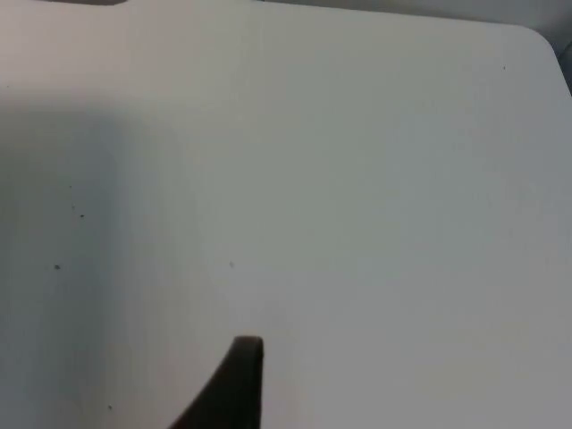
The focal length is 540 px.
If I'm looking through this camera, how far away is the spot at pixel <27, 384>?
about 15.2 in
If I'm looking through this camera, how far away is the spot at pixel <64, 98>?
about 19.8 in
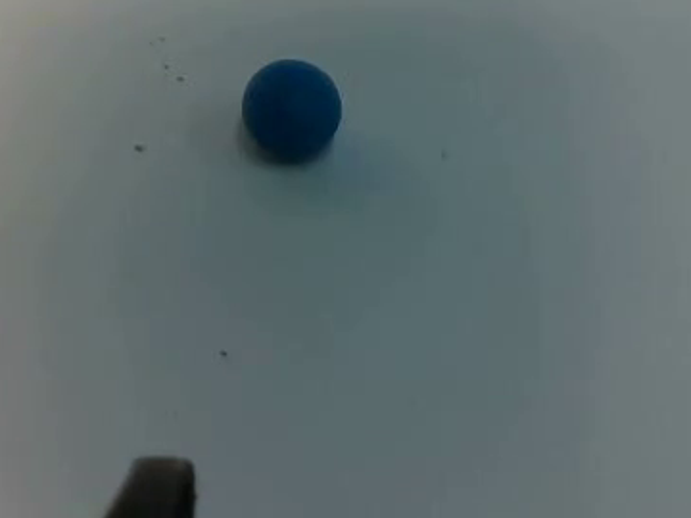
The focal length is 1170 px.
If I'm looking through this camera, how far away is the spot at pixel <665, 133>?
about 20.7 in
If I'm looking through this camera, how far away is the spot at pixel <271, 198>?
about 19.5 in
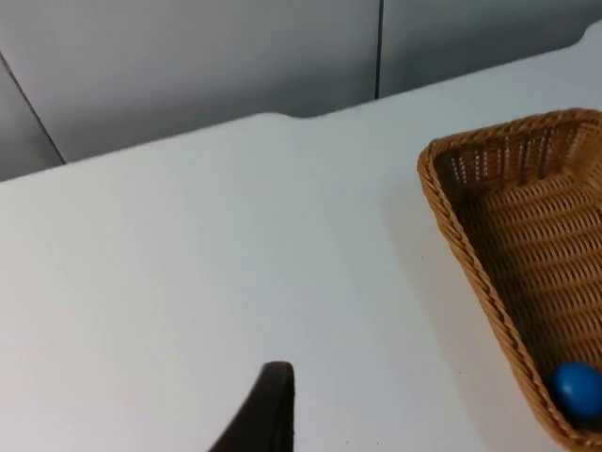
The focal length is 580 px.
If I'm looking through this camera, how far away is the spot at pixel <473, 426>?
about 17.5 in
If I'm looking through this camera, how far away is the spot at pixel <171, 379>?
about 19.0 in
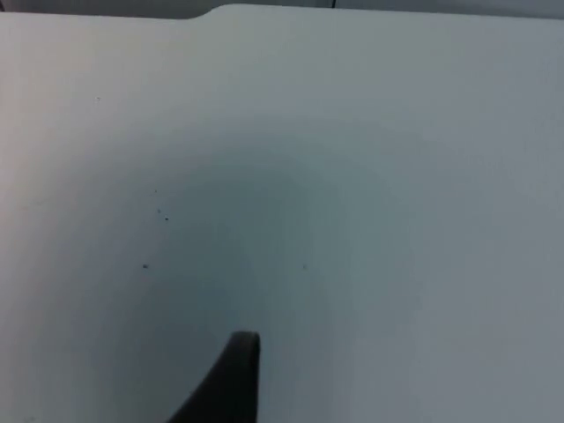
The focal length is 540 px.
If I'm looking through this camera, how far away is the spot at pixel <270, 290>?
about 17.7 in
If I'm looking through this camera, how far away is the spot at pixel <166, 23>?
about 23.1 in
